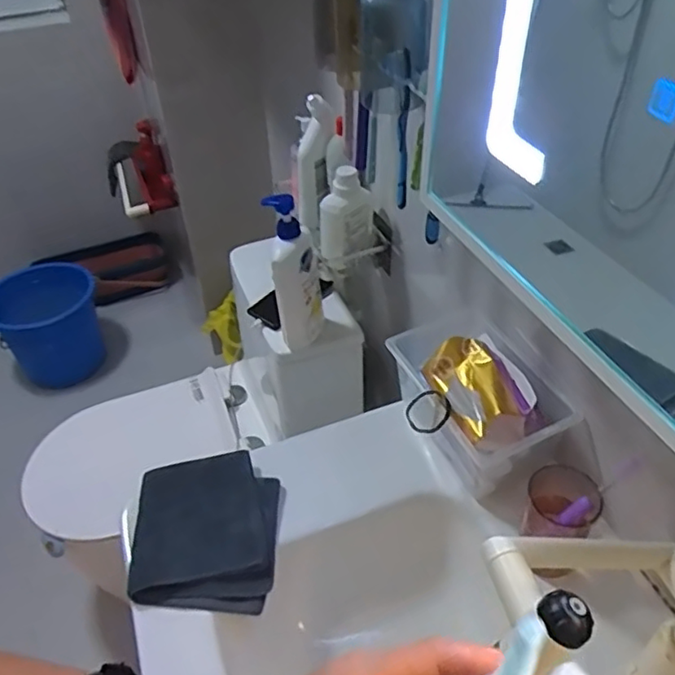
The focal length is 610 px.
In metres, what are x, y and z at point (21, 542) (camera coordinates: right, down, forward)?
(-0.938, 0.608, 1.847)

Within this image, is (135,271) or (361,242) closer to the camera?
(361,242)

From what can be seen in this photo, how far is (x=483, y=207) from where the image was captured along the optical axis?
9.271 feet

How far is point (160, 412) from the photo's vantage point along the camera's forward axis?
137.9 centimetres

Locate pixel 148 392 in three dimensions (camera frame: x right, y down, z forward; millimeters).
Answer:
(-432, 126, 1410)

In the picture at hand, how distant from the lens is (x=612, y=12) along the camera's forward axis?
223.1 cm

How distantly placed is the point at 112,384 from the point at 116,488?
0.75 m

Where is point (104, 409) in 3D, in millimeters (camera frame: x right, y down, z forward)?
(-526, 163, 1394)

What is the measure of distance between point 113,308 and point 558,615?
2083 mm

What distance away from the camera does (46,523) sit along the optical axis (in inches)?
46.13

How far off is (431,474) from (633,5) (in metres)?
2.17

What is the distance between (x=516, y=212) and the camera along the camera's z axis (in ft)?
9.19

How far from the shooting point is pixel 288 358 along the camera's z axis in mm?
1072

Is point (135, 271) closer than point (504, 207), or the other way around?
point (135, 271)

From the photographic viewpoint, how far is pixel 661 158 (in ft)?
7.28

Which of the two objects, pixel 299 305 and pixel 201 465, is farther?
pixel 299 305

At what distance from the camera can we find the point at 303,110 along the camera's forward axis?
1.11m

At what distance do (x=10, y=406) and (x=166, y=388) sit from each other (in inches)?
32.58

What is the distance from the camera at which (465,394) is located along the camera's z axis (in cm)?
71.0

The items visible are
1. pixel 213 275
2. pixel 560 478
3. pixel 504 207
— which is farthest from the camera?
pixel 504 207

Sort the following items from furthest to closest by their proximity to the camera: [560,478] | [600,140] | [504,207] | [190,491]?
[504,207], [600,140], [190,491], [560,478]

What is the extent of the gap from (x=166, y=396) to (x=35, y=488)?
317mm

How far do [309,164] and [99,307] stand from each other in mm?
1380
